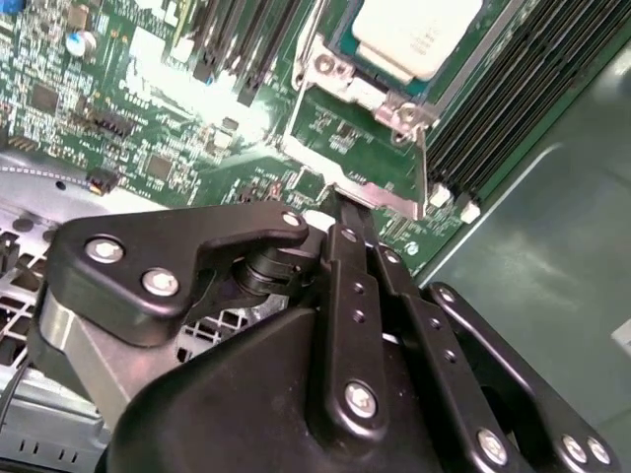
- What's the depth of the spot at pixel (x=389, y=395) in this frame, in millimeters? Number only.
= 79
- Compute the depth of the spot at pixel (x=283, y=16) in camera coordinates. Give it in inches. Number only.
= 6.4
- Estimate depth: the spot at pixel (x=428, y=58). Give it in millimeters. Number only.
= 168
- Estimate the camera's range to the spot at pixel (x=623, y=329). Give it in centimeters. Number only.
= 12.9
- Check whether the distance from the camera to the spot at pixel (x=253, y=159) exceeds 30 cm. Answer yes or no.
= no
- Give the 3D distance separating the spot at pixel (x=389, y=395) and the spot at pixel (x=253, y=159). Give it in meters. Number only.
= 0.148
